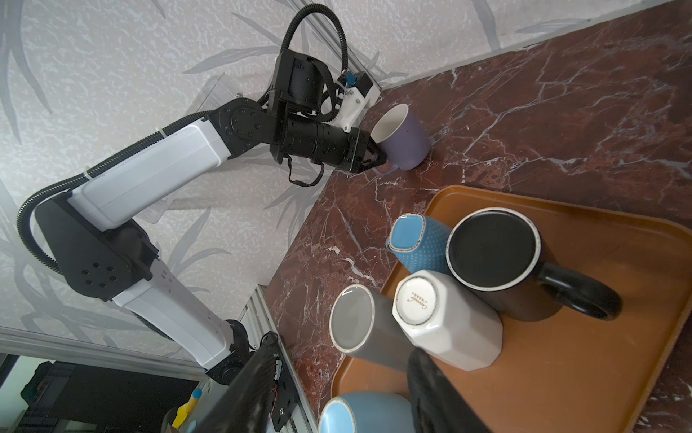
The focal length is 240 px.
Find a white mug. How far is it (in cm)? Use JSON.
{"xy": [450, 323], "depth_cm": 22.0}
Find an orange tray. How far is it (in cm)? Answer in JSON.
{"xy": [573, 375], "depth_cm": 22.0}
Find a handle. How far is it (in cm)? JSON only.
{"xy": [580, 292], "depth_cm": 18.5}
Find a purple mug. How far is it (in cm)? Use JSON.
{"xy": [400, 136], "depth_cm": 43.7}
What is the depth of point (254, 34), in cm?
64.9
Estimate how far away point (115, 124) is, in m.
0.559
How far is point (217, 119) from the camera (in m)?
0.302
